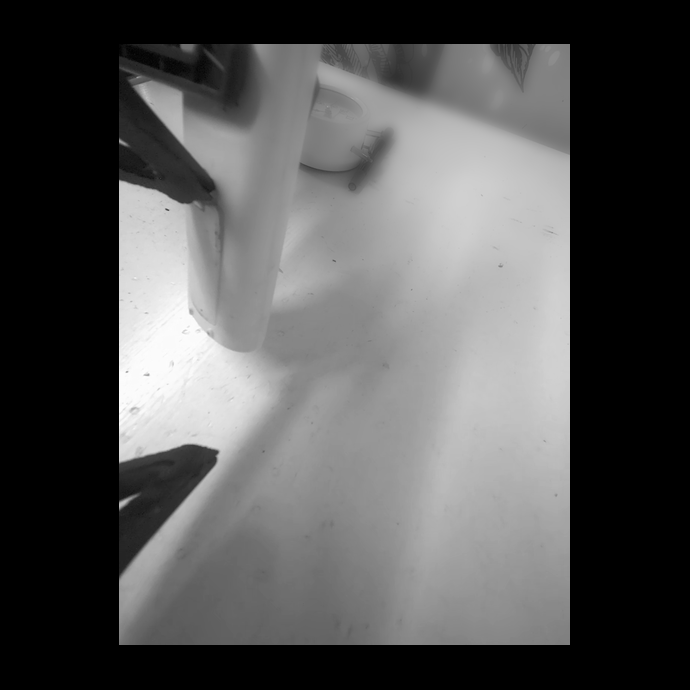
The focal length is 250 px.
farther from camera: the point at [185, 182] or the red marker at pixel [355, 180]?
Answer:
My answer is the red marker at pixel [355, 180].
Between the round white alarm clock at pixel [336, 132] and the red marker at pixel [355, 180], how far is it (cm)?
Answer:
It comes to 4.4 centimeters.
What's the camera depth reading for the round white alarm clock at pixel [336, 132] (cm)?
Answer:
22.5 centimeters.
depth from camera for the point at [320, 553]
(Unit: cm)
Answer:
12.8 centimeters or so.
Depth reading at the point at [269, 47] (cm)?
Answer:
5.8 centimeters.
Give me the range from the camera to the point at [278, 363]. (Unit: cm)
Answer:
Its depth is about 16.4 centimeters.
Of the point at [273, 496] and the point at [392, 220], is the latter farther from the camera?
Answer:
Yes
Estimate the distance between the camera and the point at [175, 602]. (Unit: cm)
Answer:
11.5 centimeters.
